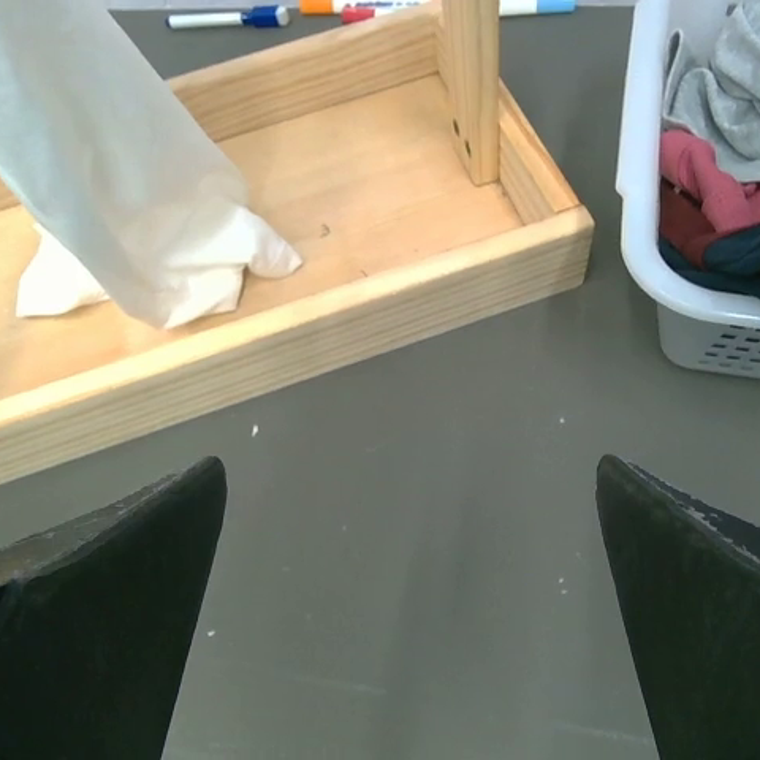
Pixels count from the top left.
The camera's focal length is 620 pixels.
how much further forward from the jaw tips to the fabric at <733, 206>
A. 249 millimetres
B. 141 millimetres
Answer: B. 141 millimetres
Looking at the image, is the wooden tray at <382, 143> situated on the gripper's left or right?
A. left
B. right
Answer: A. left
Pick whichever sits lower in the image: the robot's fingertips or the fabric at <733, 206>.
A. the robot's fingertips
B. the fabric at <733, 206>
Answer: A. the robot's fingertips
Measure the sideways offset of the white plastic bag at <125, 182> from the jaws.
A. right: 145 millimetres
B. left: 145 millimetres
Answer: B. left: 145 millimetres
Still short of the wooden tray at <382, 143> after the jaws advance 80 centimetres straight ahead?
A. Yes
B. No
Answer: B. No
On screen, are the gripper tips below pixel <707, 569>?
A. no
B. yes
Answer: A. no
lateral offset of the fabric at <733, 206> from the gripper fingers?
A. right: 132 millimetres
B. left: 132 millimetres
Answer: A. right: 132 millimetres
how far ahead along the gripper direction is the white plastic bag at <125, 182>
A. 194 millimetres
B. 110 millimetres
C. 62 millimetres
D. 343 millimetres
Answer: A. 194 millimetres
